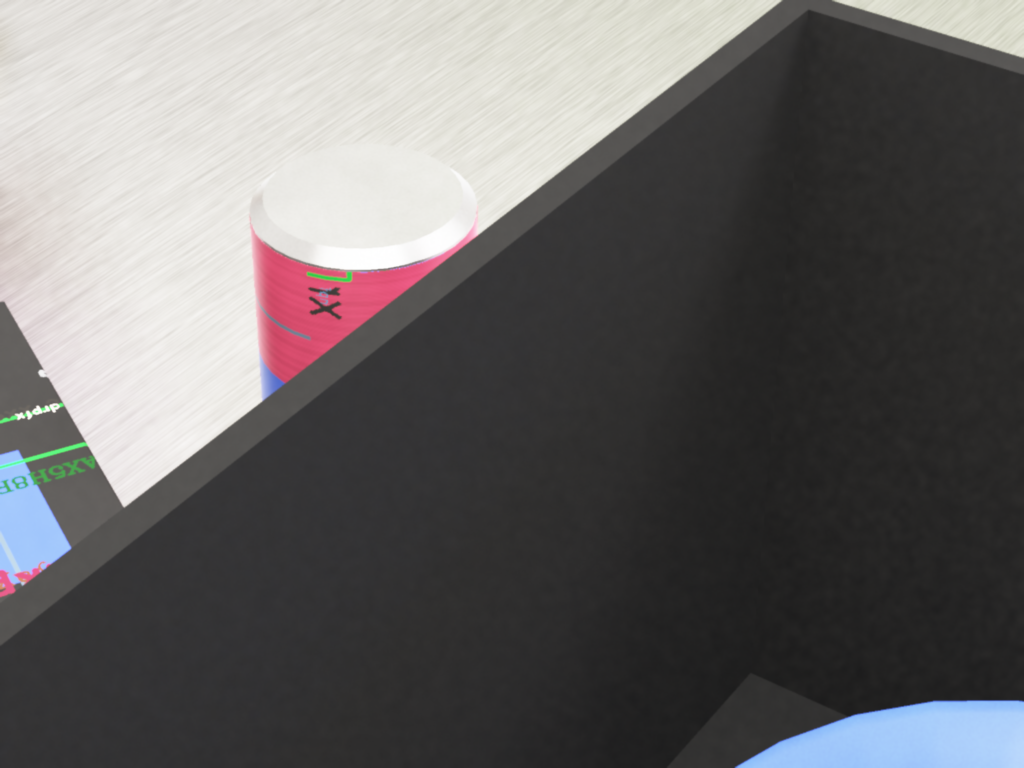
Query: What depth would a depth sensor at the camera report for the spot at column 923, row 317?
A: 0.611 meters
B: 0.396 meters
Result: A
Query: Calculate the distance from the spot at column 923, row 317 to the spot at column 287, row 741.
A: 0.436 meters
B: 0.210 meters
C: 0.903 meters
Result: B
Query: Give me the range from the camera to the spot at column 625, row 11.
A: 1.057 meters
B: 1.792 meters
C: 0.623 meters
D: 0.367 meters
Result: A
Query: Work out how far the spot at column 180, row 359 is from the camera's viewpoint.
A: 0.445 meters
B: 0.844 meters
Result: B
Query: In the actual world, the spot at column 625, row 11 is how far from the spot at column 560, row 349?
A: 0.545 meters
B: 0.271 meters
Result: A
